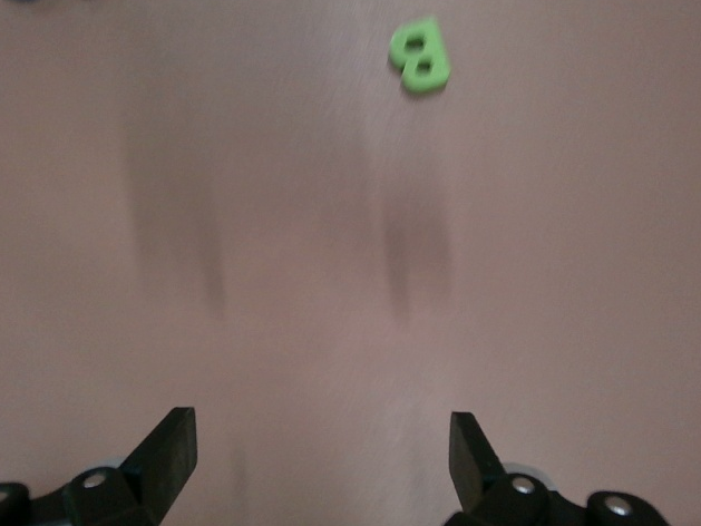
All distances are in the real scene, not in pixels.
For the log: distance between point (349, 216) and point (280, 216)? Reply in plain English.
In the real scene, point (349, 216) and point (280, 216) are separated by 36 millimeters, point to point.
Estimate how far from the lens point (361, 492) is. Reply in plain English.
The distance from the camera to point (361, 492) is 233 millimeters.
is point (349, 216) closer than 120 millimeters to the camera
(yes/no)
No.
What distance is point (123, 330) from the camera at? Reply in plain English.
From the viewpoint of this photo, point (123, 330) is 231 millimeters away.
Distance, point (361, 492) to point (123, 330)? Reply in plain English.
Between point (361, 492) and point (123, 330), the distance is 156 millimeters.
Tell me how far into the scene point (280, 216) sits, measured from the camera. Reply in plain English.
The camera sees point (280, 216) at a depth of 225 millimeters.
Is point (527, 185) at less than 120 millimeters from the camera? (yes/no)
No.
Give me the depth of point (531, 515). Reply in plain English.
The depth of point (531, 515) is 93 millimeters.
